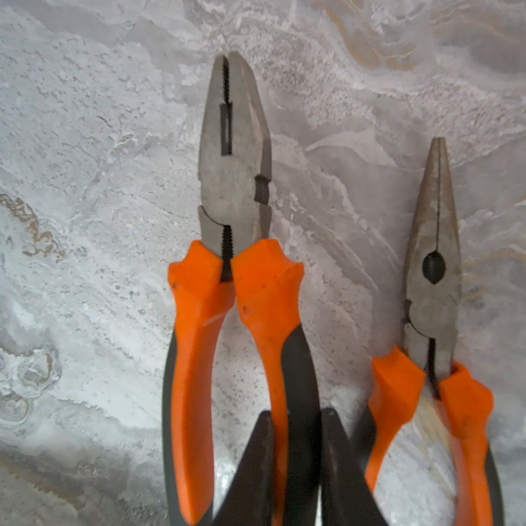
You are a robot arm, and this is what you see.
Which way is the orange pliers at column 235, row 265 from the gripper, left or right?
left

Looking at this wrist-camera photo, should the end effector go up or down to be pointed right at the orange pliers at column 235, row 265?
up

Where along the depth axis is the orange pliers at column 235, row 265, counting from the camera (millimetres)? A rough figure will do. Say it as you would aloud.
eighty-six millimetres

